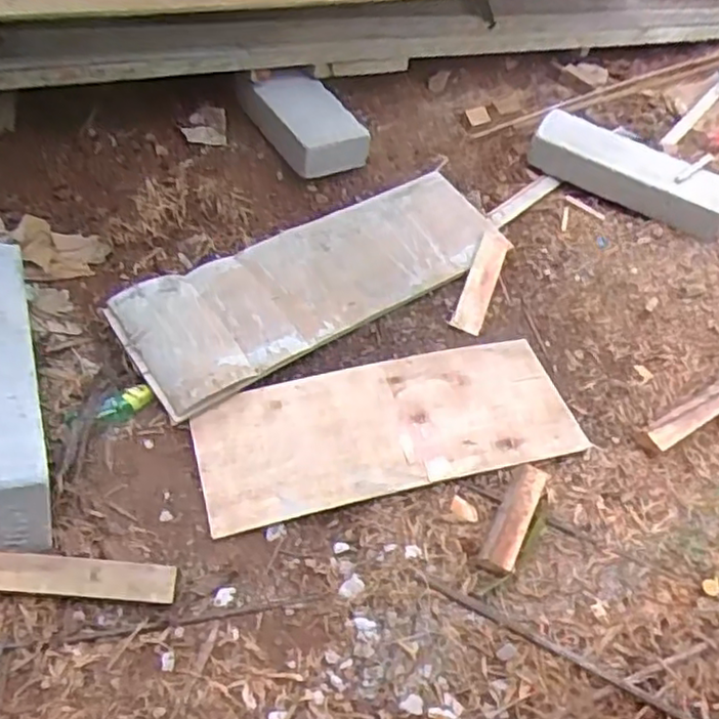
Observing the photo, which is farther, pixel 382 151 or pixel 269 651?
pixel 382 151

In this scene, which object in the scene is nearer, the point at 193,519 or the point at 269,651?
the point at 269,651

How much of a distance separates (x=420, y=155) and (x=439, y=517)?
3.564 feet

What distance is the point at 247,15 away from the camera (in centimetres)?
155.4

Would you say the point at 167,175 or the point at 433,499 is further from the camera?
the point at 167,175

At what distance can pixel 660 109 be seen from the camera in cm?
222.5

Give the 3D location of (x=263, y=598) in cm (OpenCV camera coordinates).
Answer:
(-15.1, 37.8, 112.0)

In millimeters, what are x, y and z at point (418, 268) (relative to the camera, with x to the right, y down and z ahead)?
(129, -199, 1555)

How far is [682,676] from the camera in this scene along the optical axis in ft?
3.54

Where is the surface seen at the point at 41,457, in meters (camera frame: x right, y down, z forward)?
(-0.455, 0.140, 1.014)

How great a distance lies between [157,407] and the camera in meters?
1.32

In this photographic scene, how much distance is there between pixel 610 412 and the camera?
1405 millimetres

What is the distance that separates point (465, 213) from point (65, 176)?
90.5 cm

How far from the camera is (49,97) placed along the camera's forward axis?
59.98 inches

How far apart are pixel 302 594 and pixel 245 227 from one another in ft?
2.88

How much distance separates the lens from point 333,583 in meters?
1.14

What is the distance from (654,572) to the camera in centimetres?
118.5

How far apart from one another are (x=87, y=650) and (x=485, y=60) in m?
1.82

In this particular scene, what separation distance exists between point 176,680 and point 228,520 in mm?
259

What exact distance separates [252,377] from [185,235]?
45.9cm

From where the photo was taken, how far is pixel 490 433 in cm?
133.3

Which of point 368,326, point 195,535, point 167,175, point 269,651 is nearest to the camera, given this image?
point 269,651

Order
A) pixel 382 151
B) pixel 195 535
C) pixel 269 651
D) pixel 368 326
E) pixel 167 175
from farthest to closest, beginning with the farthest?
pixel 382 151, pixel 167 175, pixel 368 326, pixel 195 535, pixel 269 651
